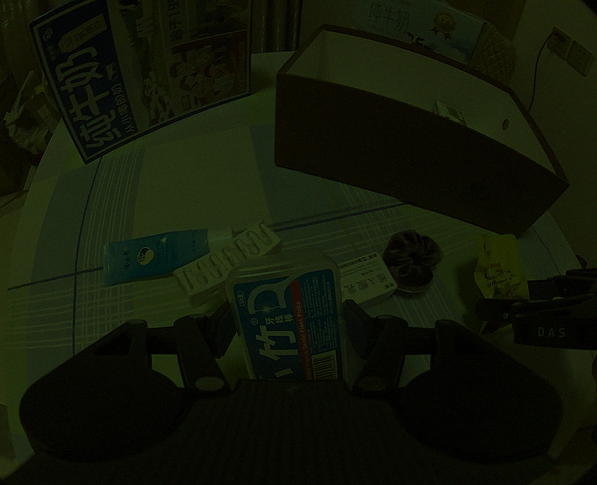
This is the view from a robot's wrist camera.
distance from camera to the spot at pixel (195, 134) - 348 millimetres
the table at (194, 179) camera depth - 303 millimetres
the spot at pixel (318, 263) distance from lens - 128 millimetres
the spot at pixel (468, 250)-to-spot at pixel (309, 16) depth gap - 719 millimetres
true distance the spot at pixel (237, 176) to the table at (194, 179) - 51 millimetres
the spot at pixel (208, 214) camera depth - 279 millimetres
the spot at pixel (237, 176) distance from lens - 310 millimetres
